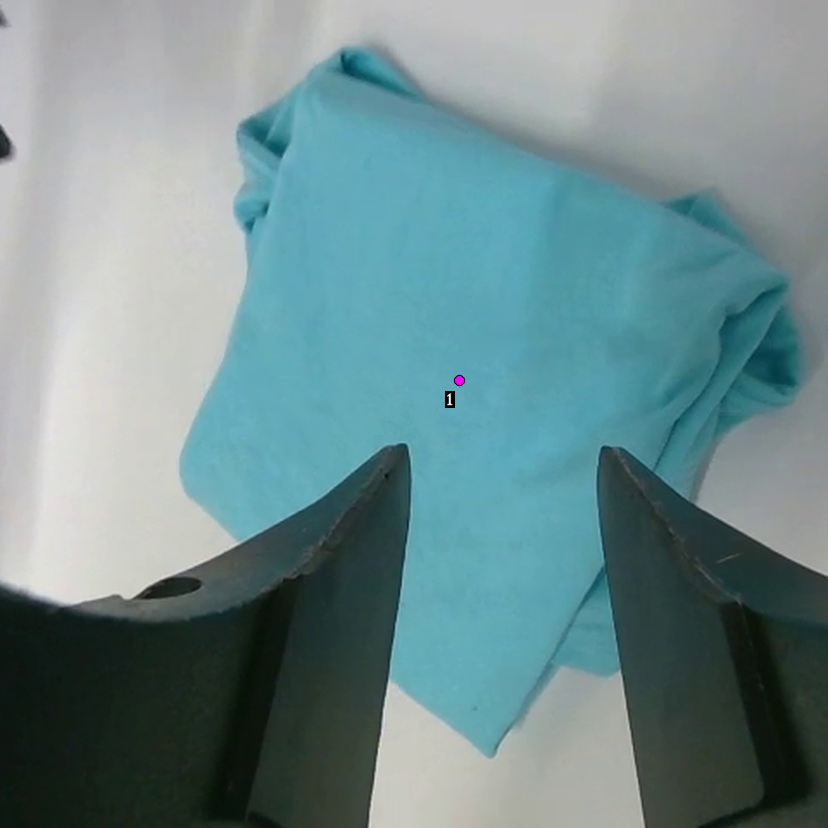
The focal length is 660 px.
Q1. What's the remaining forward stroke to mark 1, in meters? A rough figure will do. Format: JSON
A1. {"result_m": 0.10}

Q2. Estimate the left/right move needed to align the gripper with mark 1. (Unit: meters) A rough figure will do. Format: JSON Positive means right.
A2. {"right_m": -0.02}

